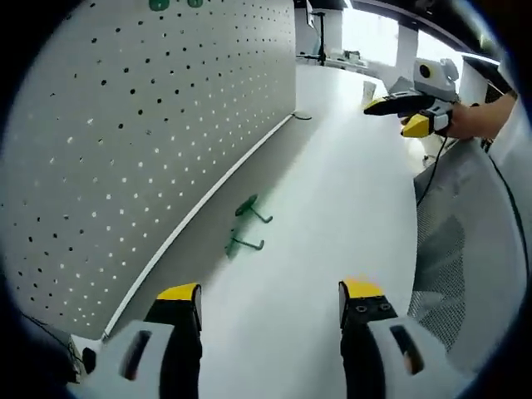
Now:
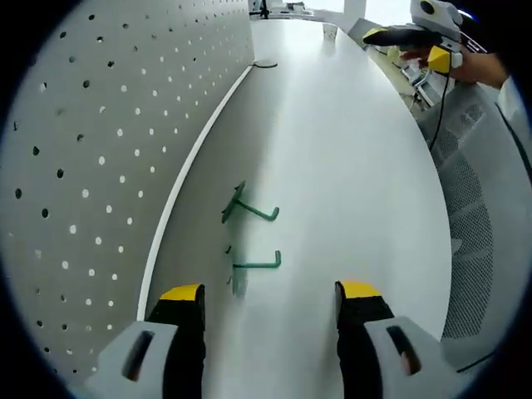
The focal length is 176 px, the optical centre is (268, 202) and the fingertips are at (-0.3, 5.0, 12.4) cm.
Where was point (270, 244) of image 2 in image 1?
[260, 235]
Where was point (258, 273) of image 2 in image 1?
[246, 249]
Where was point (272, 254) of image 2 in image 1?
[259, 241]
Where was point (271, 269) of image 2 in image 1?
[255, 249]
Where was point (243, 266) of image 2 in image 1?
[239, 242]
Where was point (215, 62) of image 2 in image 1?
[257, 103]
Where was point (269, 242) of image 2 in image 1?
[260, 234]
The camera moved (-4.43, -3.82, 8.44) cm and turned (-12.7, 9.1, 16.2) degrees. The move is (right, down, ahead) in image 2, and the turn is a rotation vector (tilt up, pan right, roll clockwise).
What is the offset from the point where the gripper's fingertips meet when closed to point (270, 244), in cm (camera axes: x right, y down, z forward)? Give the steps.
Match in image 1: (260, 235)
Lens distortion: small
Corrected for the turn = (260, 235) rotated by (12.7, -9.1, -16.2) degrees = (236, 201)
Disparity in y = 201 − 244 = -43 px
Pixels from centre = 201 − 202 = -1 px
Depth = (focal length × move down − pixels from centre × move ahead) / disparity = (176 × (-3.82) − (-1) × 8.44) / (-43) = (-672.32 − (-8.44)) / (-43) = -663.88 / (-43) = 15.4 cm
Right of the camera = (x − centre x) × depth / focal length = (270 − 268) × 15.4 / 176 = 0.2 cm
Down from the camera = (y − centre y) × depth / focal length = (244 − 202) × 15.4 / 176 = 3.7 cm
From the fingertips = (right, down, depth) − fingertips = (0.2, 3.7, 15.4) − (-0.3, 5.0, 12.4) = (0.5, -1.3, 3.0) cm
Would closing now pinch that exact spot? no
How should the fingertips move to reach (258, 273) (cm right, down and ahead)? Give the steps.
Match in image 1: (246, 249)
Lens distortion: small
Corrected for the turn = (246, 249) rotated by (12.7, -9.1, -16.2) degrees = (227, 218)
Disparity in y = 218 − 273 = -55 px
Pixels from centre = 218 − 202 = 16 px
Depth = (focal length × move down − pixels from centre × move ahead) / disparity = (176 × (-3.82) − 16 × 8.44) / (-55) = (-672.32 − 135.04) / (-55) = -807.36 / (-55) = 14.7 cm
Right of the camera ≈ -0.9 cm
Down from the camera ≈ 6.2 cm
From the fingertips = (right, down, depth) − fingertips = (-0.9, 6.2, 14.7) − (-0.3, 5.0, 12.4) = (-0.6, 1.2, 2.3) cm
Would closing now pinch that exact spot? no
